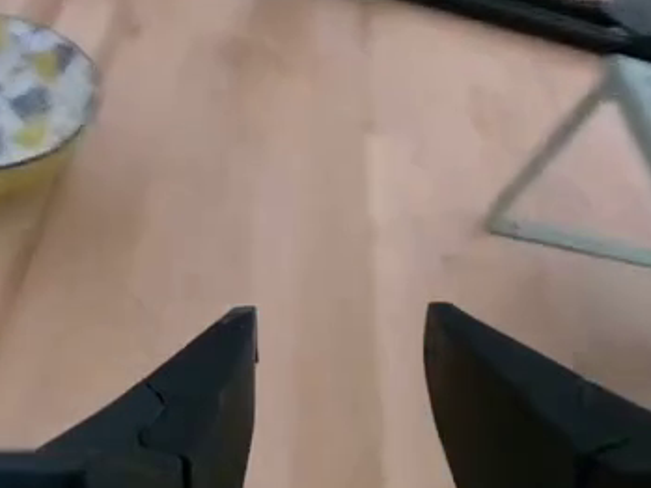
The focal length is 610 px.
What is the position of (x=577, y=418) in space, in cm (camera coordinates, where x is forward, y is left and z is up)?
(6.7, -2.7, -1.9)

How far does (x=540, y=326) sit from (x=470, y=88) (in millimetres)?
237

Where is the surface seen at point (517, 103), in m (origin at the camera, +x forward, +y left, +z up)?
(0.535, -0.166, 0.123)

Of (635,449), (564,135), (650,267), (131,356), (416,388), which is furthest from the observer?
(650,267)

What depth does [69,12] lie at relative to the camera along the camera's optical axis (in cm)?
43.0

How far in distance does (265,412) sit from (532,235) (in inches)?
9.29

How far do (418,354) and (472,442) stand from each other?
0.847ft

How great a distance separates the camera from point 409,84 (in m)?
0.503

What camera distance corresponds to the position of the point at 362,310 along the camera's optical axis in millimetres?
347

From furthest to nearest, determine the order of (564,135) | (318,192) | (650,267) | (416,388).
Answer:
(650,267) > (318,192) > (564,135) > (416,388)

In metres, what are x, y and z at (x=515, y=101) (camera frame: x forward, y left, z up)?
(0.537, -0.165, 0.125)

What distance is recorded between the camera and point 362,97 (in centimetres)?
47.2

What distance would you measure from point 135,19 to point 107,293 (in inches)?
9.80

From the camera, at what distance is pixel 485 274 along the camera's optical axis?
39.6 cm

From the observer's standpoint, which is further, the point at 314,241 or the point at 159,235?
the point at 314,241

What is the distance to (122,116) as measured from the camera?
38.1 cm

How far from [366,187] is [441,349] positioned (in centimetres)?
31.9

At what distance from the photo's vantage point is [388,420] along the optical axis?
0.311m

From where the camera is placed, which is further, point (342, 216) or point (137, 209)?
point (342, 216)

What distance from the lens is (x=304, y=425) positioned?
29.4 cm

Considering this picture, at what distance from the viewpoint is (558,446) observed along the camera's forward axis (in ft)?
0.215

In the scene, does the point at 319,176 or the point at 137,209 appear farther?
the point at 319,176
